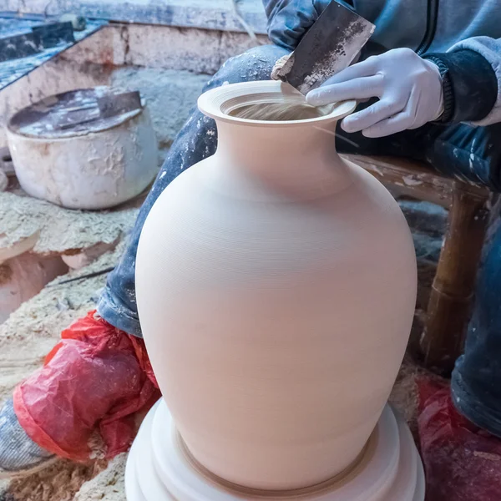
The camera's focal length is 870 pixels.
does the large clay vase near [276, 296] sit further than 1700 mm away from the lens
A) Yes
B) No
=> B
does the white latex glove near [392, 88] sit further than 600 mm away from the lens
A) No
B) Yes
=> B
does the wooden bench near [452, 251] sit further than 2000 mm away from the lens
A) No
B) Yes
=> A
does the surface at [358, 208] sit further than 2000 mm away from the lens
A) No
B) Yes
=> A
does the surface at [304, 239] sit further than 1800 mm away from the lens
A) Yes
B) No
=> B
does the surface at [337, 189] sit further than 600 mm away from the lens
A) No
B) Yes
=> B
